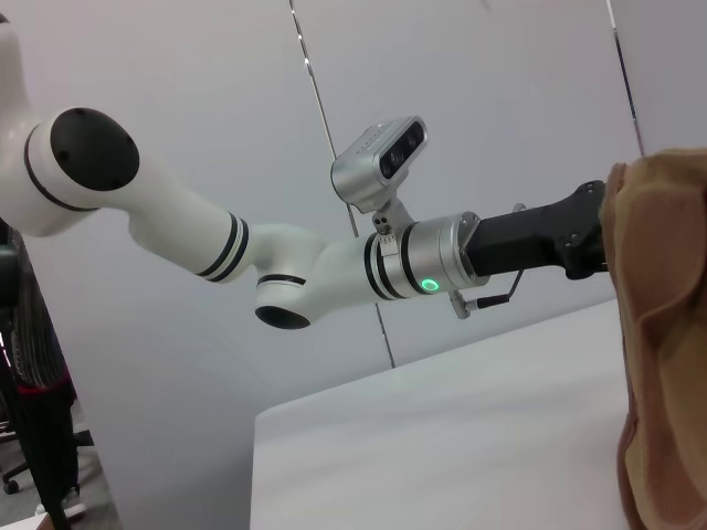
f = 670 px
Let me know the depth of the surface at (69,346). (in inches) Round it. 33 in
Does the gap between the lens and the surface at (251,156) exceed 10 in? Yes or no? yes
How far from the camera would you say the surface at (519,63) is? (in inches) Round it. 34 in
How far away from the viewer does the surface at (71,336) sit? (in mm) 829 mm
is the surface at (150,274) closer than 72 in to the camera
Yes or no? yes
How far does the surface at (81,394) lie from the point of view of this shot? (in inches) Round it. 33 in
